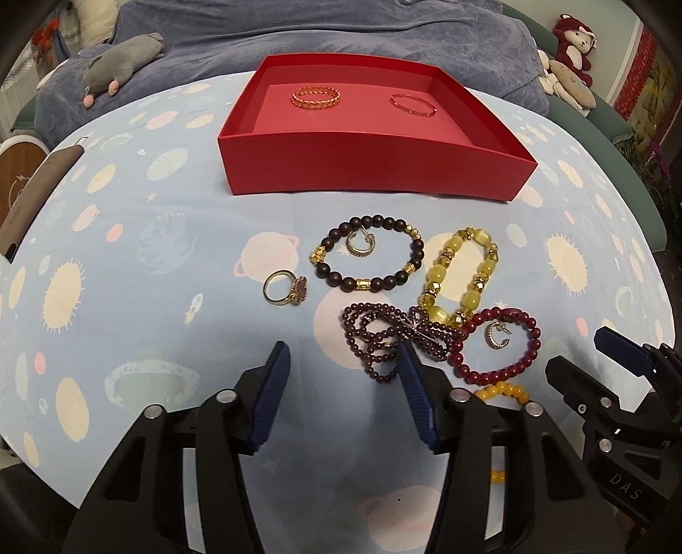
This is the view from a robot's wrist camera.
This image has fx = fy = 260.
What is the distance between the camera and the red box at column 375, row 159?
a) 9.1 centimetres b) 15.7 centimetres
b) 15.7 centimetres
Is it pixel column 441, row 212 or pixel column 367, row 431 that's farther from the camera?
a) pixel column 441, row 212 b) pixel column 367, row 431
a) pixel column 441, row 212
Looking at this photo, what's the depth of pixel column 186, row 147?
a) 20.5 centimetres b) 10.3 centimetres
a) 20.5 centimetres
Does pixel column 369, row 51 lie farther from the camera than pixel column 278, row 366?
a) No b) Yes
b) Yes
